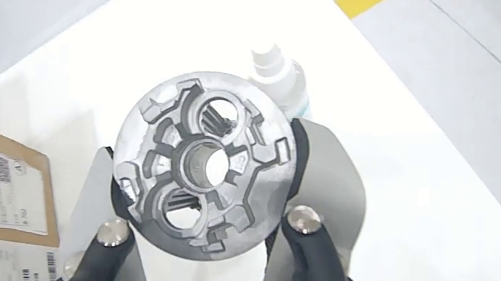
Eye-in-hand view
Work out how far the metal hub seen at (194, 210) is from the camera's viewpoint. A rough figure will do.
Answer:
10 cm.
How much jaw opening does the metal hub seen at (194, 210) require? A rough figure will do.
Answer:
5 cm.
